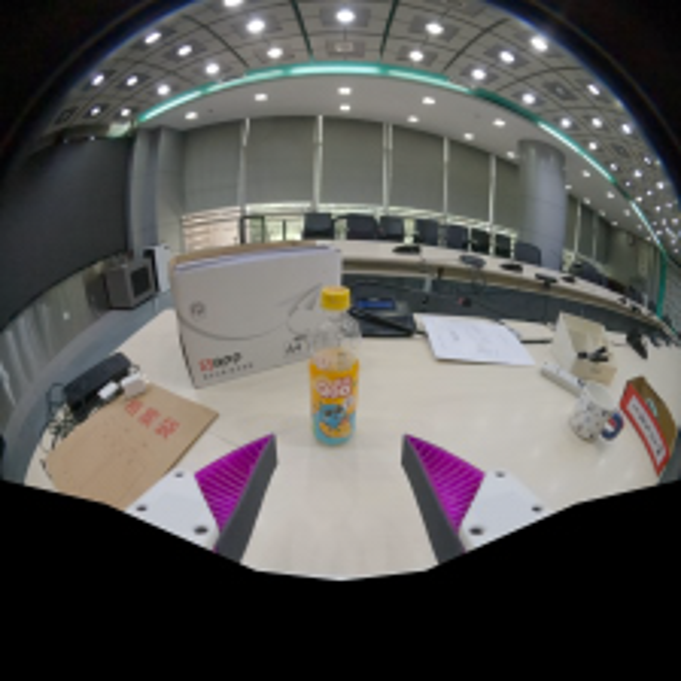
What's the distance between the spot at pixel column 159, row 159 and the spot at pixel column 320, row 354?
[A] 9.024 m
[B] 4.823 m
[B] 4.823 m
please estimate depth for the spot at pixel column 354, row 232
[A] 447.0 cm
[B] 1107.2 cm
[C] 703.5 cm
[A] 447.0 cm
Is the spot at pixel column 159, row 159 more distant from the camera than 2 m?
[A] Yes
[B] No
[A] Yes
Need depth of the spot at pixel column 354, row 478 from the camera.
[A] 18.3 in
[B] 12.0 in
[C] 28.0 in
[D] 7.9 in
[B] 12.0 in
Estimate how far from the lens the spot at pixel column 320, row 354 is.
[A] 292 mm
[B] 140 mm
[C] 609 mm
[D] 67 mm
[A] 292 mm
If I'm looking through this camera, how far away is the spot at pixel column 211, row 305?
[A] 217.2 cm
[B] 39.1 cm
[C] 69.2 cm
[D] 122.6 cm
[B] 39.1 cm
